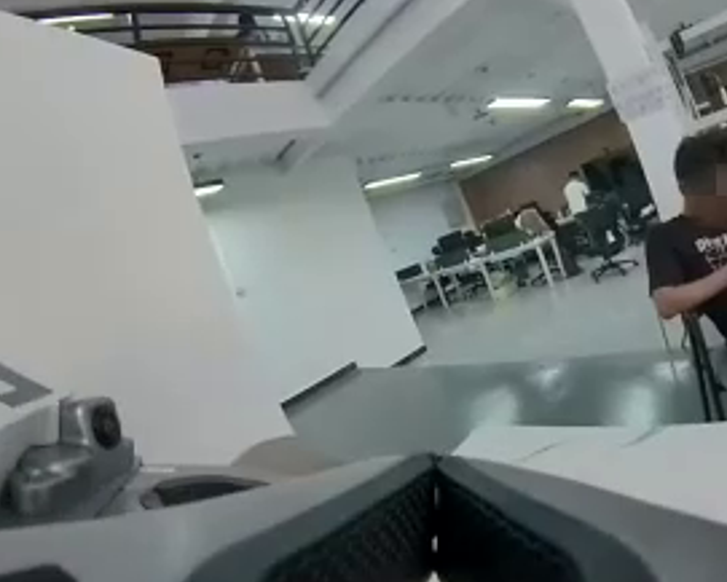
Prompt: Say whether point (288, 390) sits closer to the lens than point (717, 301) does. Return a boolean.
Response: false

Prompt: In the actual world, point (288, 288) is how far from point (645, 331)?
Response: 10.9 ft

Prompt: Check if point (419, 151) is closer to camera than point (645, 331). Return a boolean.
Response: false

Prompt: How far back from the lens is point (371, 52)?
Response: 8.9 ft

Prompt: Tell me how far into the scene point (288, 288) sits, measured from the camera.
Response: 14.1 ft

